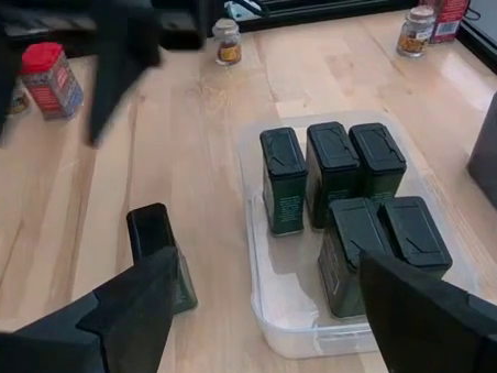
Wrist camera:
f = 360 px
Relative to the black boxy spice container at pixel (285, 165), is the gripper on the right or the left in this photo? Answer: left
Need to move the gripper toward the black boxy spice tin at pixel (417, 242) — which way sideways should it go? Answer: right
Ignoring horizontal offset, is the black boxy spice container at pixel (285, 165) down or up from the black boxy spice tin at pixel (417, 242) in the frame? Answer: up
